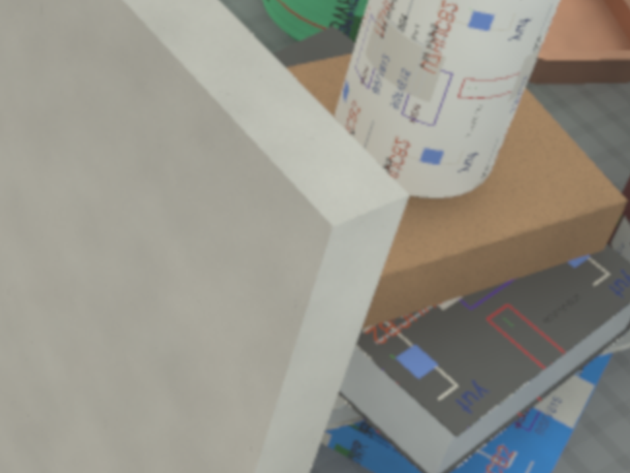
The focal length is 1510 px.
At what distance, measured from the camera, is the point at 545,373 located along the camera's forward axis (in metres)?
0.604

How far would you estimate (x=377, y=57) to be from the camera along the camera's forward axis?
55.8 cm

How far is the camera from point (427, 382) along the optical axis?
572mm

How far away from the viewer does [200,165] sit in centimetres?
32.4

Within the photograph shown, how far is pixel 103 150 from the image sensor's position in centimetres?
35.6

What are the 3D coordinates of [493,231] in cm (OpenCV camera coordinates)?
(7.0, -0.2, 59.1)

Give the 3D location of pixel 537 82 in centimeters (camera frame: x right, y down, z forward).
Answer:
(12.2, -8.5, 82.5)

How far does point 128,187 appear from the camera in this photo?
35.2cm

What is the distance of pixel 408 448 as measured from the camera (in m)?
0.584

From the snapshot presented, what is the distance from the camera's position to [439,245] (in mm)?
579

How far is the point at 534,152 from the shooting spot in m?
0.630
